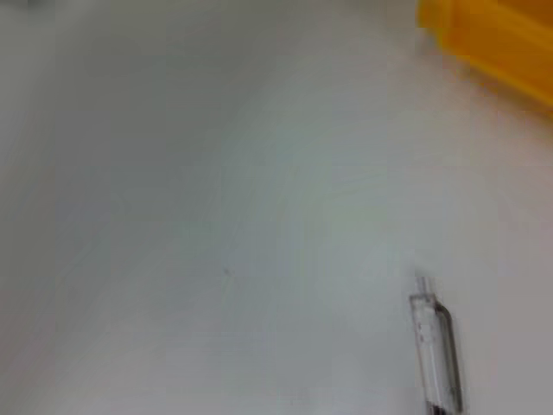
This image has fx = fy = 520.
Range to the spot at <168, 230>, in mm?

The depth is 257 mm.

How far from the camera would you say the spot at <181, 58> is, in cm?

27.7 cm, roughly.

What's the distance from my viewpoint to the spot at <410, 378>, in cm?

22.8 cm.

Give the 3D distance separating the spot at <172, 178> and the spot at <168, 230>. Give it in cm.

2.7 cm

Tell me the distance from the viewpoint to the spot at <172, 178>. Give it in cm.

Its depth is about 26.4 cm.

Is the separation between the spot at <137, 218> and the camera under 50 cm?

Yes

